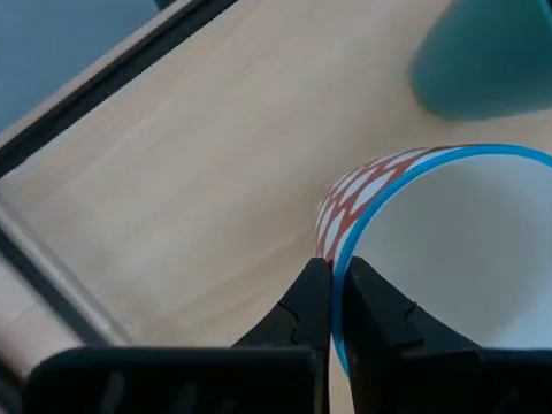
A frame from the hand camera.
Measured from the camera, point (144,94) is 0.220 m away.
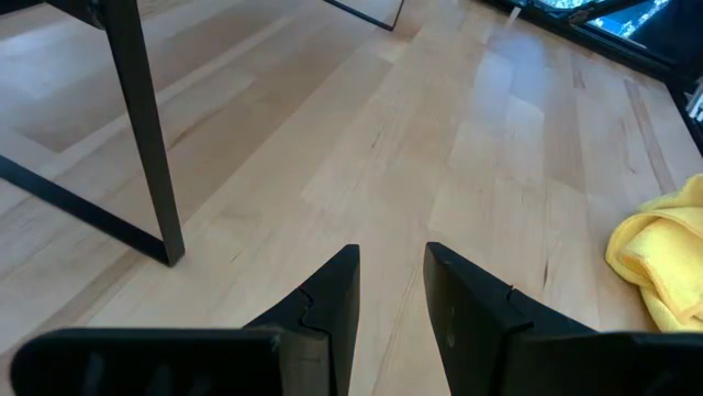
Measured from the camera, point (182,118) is 0.275 m away.
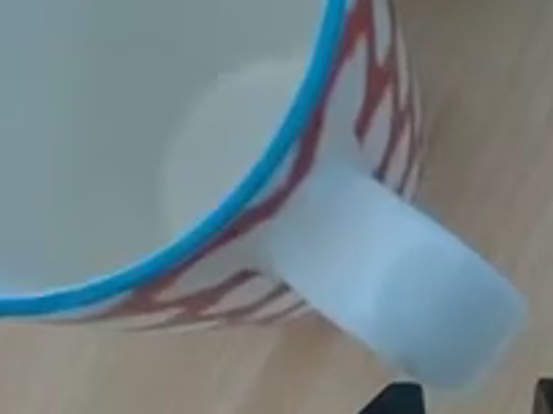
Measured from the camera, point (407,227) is 0.110 m away.
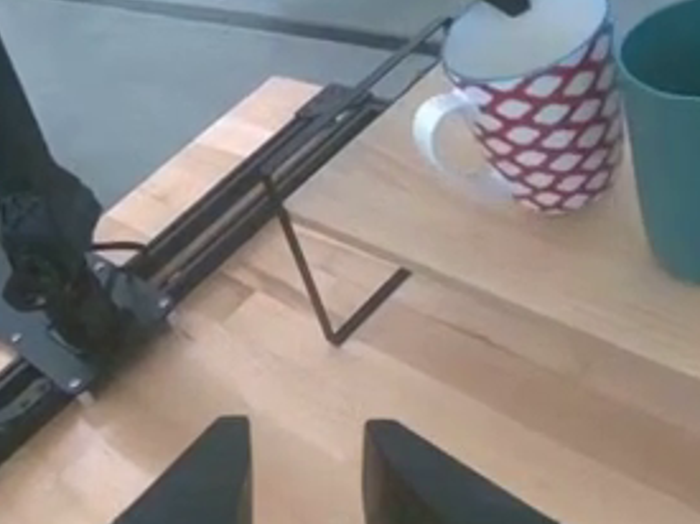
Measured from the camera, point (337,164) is 0.605 m away.
